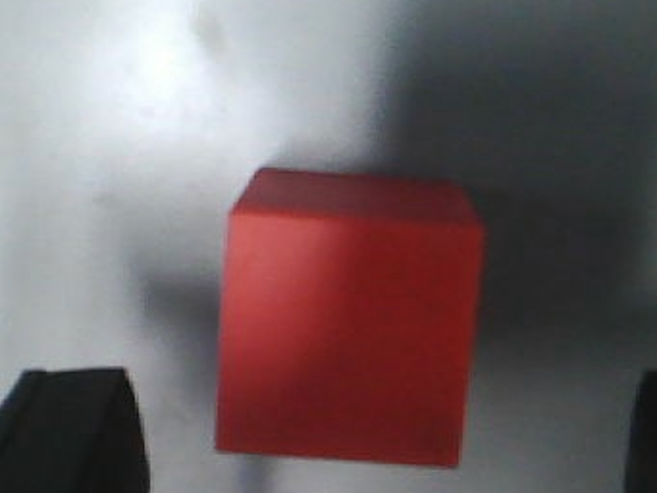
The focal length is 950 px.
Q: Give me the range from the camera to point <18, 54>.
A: 155 mm.
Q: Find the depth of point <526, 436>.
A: 167 mm.
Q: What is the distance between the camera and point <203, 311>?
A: 165 mm.
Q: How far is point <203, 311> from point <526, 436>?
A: 60 mm.
